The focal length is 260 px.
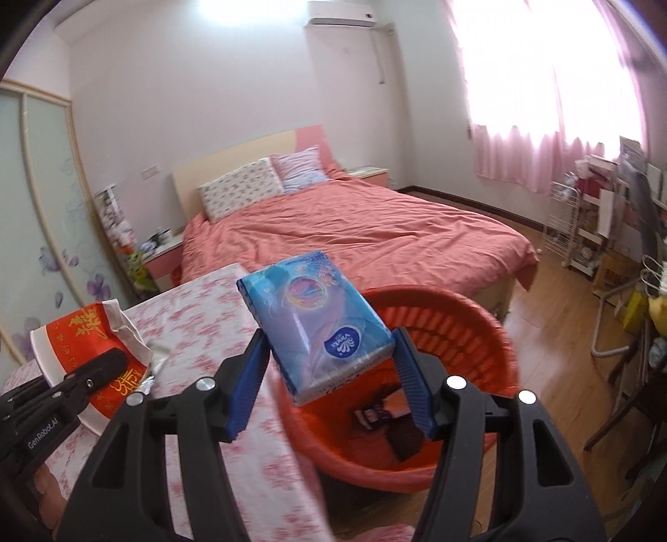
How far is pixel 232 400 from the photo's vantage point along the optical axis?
0.232 feet

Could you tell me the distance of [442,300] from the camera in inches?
13.42

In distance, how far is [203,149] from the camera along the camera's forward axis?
190.6 cm

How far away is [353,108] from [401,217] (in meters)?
1.874

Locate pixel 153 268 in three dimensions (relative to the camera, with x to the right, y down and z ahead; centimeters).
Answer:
(-147.6, -3.1, 175.4)

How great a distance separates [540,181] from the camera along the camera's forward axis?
146.8cm

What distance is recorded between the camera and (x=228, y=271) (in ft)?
1.714

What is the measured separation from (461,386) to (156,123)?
2598 mm

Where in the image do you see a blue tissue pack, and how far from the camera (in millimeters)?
[317, 321], 112 millimeters

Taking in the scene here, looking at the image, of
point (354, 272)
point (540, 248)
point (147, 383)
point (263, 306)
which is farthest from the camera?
point (540, 248)

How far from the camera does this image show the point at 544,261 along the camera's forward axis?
139.1 centimetres

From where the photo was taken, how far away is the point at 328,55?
6.515 feet

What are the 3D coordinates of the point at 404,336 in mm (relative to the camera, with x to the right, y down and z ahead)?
(31, 28, 105)

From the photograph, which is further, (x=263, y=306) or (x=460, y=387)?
(x=263, y=306)

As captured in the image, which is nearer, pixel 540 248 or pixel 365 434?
pixel 365 434

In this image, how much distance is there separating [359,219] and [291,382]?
1.281 m

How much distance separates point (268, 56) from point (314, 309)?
107.79 inches

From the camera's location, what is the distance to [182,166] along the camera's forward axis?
1.833 meters

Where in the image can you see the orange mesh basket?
(467, 329)
